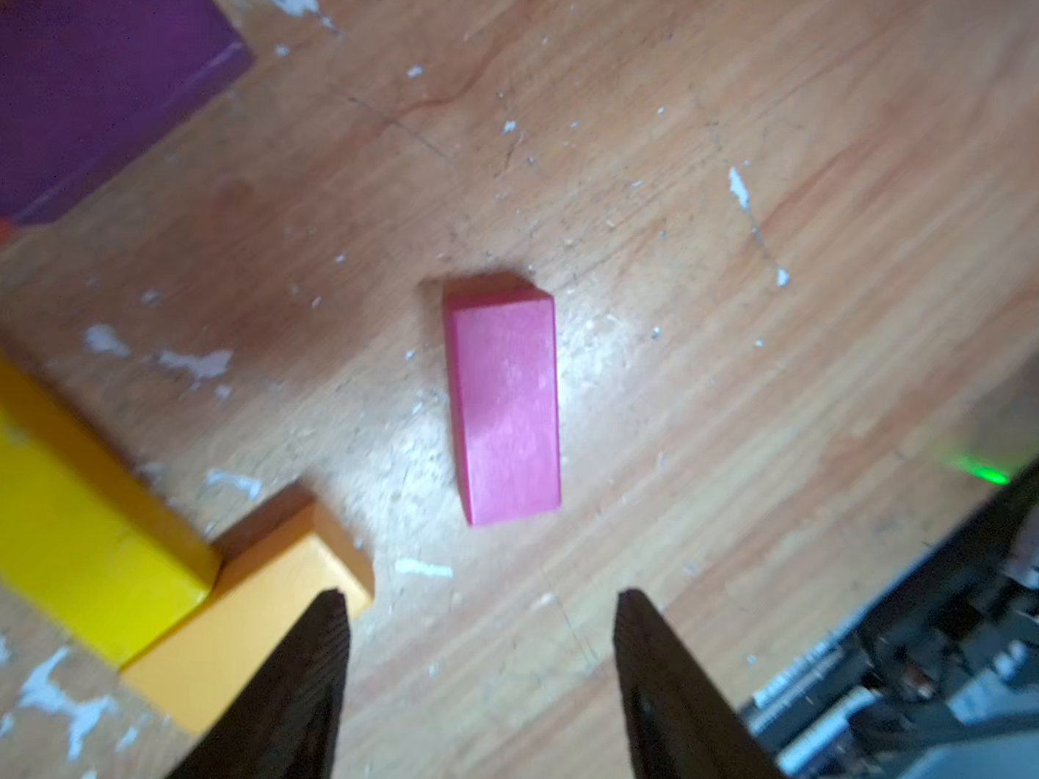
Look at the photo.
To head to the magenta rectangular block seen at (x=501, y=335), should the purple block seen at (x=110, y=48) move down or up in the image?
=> Down.
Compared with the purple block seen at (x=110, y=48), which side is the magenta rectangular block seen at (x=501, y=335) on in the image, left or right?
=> Right.
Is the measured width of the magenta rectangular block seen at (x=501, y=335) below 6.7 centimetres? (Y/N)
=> Y.
